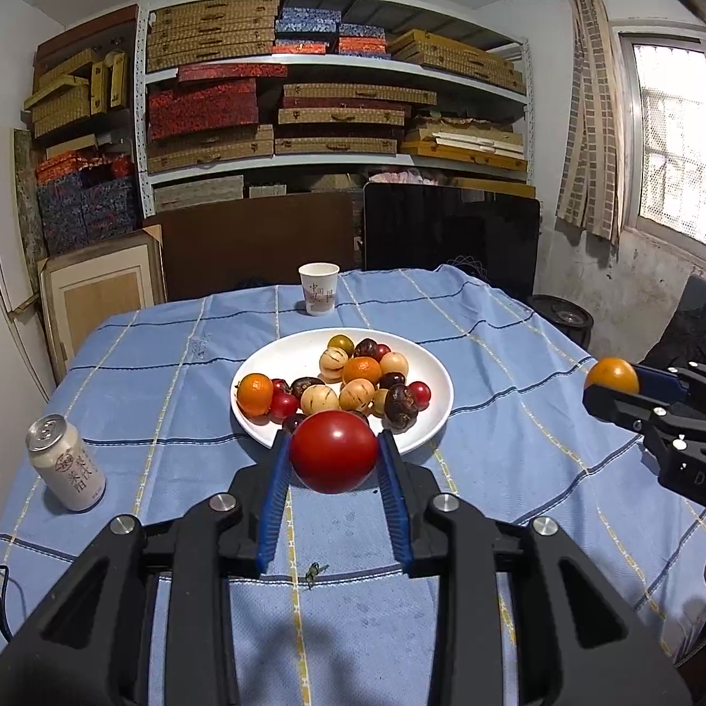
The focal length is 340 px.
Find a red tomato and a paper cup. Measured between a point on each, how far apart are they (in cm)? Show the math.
Red tomato: at (332, 452), depth ≈ 10.5 cm
Paper cup: at (317, 275), depth ≈ 56.0 cm
Offset in the image plane ≈ 17.4 cm
Depth offset = 56.0 − 10.5 = 45.5 cm
Distance = √(offset in the image plane² + depth offset²) = √(17.4² + 45.5²) = 48.7 cm
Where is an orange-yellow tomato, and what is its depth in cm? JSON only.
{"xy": [613, 373], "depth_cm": 13.4}
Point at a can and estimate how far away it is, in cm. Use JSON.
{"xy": [61, 459], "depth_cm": 22.1}
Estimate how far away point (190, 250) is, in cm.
124.6
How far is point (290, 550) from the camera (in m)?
0.243
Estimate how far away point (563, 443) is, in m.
0.316
